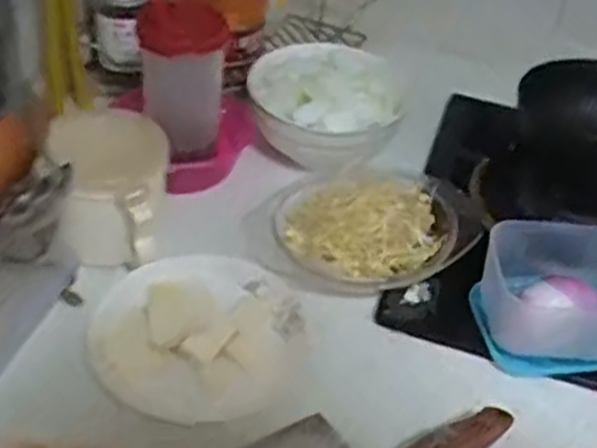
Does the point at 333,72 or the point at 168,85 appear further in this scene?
the point at 333,72

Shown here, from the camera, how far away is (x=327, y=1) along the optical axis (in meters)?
1.140

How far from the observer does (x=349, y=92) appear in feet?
2.912

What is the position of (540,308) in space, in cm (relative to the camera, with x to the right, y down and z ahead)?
(21.0, 7.3, 72.6)

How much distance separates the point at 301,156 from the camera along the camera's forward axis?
34.67 inches

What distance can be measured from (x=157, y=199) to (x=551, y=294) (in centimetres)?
35.6

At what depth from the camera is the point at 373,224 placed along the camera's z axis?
2.574 feet

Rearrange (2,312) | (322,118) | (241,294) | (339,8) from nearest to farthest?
1. (2,312)
2. (241,294)
3. (322,118)
4. (339,8)

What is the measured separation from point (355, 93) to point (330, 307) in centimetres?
25.7

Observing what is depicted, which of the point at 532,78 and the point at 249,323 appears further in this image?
the point at 532,78

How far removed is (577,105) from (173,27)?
43.4 cm

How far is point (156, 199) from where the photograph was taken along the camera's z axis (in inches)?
29.51

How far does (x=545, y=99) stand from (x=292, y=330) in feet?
1.310

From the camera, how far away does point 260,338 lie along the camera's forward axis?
2.368ft

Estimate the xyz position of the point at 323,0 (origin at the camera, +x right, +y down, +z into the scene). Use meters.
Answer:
(0.035, -0.305, 1.141)

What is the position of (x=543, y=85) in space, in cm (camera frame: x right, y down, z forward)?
(26.1, -14.8, 89.1)

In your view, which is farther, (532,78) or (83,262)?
(532,78)

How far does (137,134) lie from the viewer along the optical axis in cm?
71.5

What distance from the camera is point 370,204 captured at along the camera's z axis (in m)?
0.787

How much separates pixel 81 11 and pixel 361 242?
0.440 meters

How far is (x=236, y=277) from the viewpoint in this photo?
0.767 m

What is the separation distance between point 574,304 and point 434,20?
0.572 m

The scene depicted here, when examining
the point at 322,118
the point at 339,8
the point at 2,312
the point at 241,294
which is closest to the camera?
the point at 2,312
